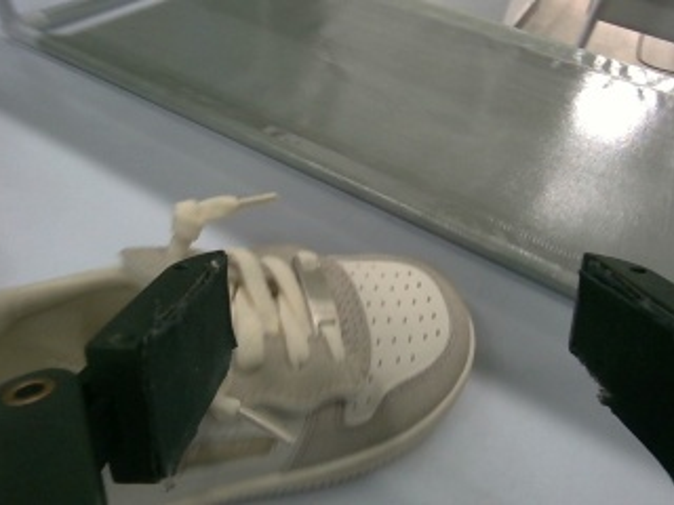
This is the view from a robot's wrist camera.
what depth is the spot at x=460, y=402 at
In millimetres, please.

171

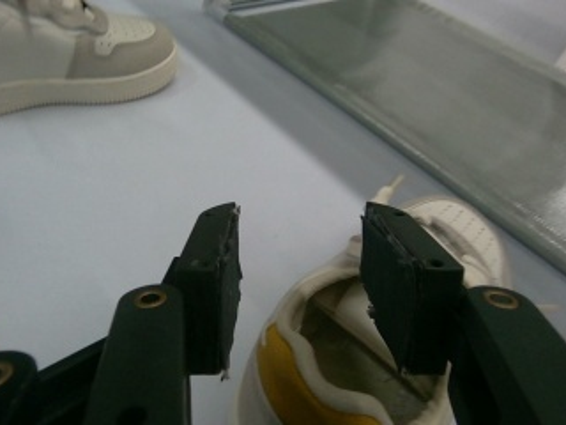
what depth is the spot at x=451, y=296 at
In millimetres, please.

72

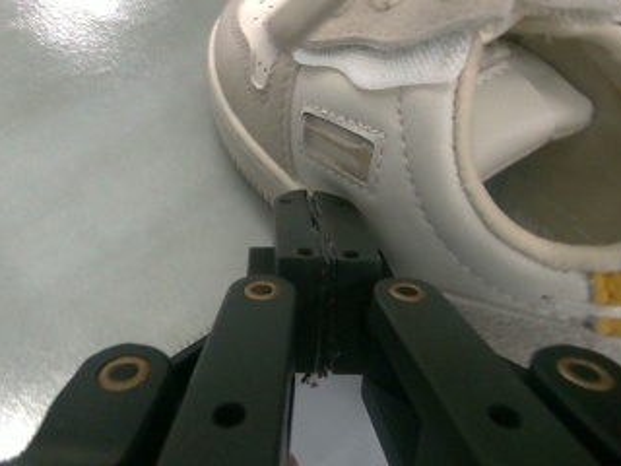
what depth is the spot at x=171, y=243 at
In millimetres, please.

134

